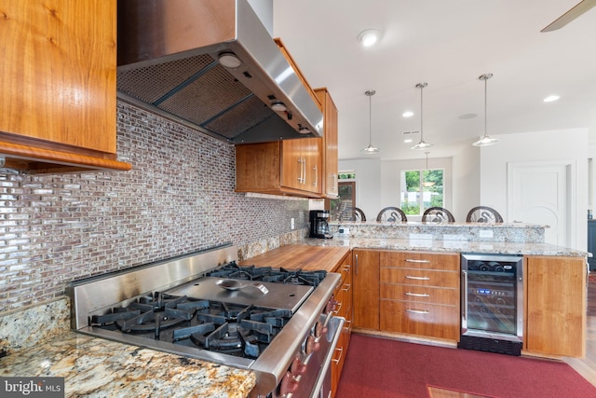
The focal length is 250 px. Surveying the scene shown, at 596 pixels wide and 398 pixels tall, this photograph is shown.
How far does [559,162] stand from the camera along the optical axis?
15.8ft

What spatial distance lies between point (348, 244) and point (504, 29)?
224cm

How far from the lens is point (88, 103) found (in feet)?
1.89

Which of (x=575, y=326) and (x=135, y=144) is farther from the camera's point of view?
(x=575, y=326)

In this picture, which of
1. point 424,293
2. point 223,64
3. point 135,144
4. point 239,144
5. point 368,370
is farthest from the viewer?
point 424,293

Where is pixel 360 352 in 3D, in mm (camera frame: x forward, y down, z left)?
(2289, 1380, -565)

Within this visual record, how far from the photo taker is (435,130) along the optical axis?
16.1 feet

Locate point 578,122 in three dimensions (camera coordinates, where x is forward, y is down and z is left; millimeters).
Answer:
(4402, -1319, -4851)

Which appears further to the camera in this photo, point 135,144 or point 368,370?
point 368,370

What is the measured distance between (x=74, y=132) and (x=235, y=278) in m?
1.01

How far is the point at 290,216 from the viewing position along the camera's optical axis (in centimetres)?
281

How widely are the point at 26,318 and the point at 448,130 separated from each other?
5.81 m

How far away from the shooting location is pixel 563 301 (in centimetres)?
212

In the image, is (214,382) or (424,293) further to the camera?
(424,293)

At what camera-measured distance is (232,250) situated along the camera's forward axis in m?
1.67

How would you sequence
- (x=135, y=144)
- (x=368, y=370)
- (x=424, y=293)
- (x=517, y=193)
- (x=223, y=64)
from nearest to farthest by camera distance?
(x=223, y=64), (x=135, y=144), (x=368, y=370), (x=424, y=293), (x=517, y=193)

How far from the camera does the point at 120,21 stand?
29.1 inches

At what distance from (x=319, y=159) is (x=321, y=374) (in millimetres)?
1688

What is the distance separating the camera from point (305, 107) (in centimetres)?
117

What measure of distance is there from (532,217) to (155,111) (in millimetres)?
6599

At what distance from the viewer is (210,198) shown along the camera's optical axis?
5.06 feet

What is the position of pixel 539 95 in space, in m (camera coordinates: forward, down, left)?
(3.34, -1.35, -3.16)

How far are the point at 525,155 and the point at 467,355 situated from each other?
15.3ft
